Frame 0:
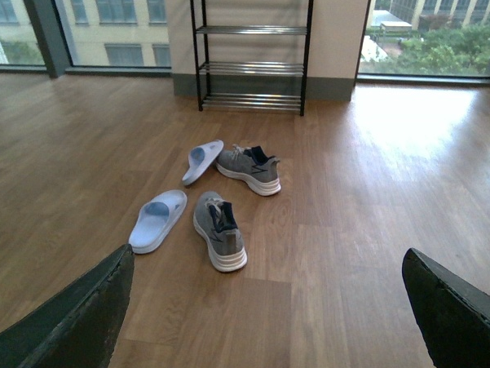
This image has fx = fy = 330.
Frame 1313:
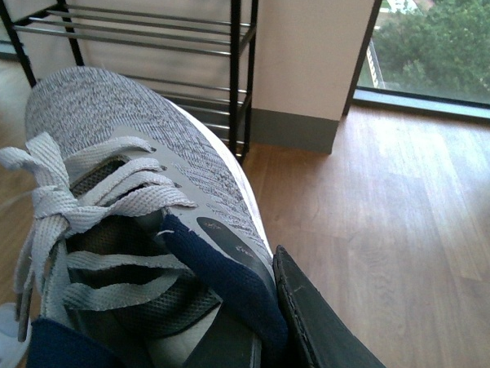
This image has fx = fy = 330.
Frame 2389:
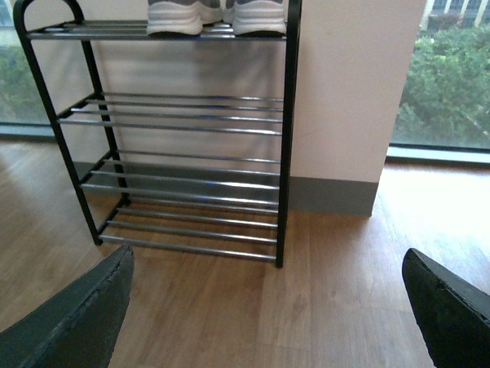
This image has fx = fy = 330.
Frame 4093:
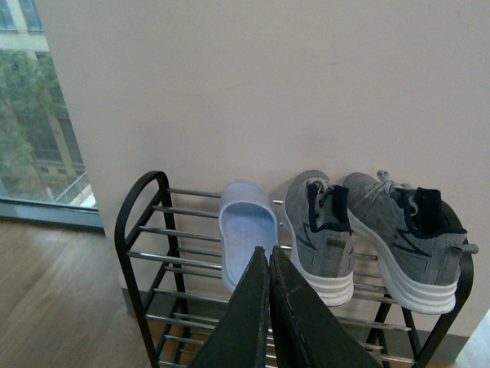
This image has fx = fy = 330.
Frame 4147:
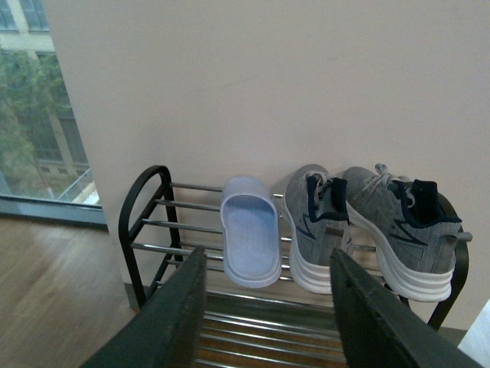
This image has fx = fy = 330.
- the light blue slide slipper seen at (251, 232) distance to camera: 19.5 in
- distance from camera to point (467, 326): 31.3 in
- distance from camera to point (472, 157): 22.0 in
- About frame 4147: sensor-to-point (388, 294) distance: 3.0 in
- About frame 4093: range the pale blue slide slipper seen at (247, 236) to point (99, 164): 14.4 in
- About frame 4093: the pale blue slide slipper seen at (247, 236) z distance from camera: 19.3 in
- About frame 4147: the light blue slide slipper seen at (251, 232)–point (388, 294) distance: 16.6 in
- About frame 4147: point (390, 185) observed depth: 17.2 in
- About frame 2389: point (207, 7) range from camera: 20.6 in
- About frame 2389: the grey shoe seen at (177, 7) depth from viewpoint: 19.4 in
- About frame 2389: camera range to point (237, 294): 28.6 in
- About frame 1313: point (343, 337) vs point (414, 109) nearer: Point (343, 337)
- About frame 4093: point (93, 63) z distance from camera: 21.6 in
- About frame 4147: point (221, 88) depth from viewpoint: 21.9 in
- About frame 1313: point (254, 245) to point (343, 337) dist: 1.3 in
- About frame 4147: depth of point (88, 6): 20.1 in
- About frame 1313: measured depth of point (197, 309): 4.2 in
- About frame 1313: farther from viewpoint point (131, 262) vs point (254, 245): Point (131, 262)
